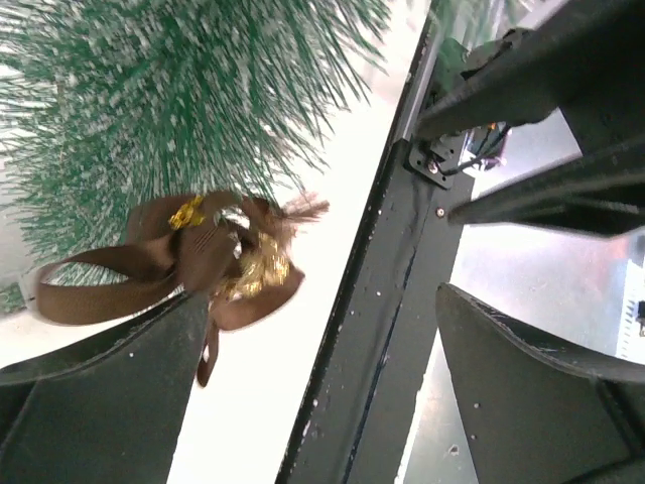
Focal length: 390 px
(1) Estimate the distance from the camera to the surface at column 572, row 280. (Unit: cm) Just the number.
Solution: 57.2
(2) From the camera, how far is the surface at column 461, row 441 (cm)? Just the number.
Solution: 45.0
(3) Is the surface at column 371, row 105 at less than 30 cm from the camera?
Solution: nope
